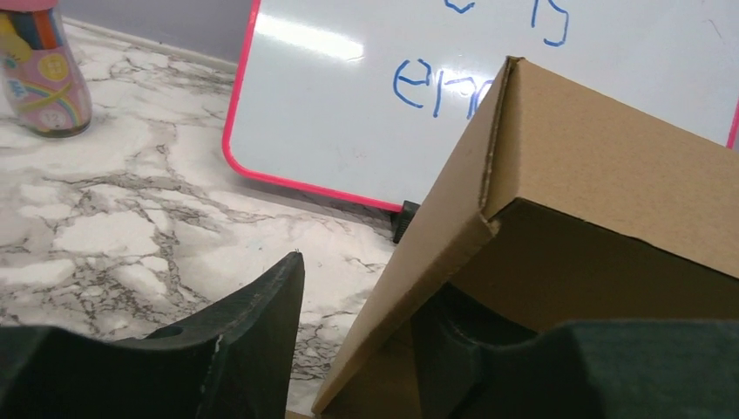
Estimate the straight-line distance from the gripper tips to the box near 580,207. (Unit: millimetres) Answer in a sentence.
Distance from the claw tips to the box near 580,207 is estimated at 88mm.
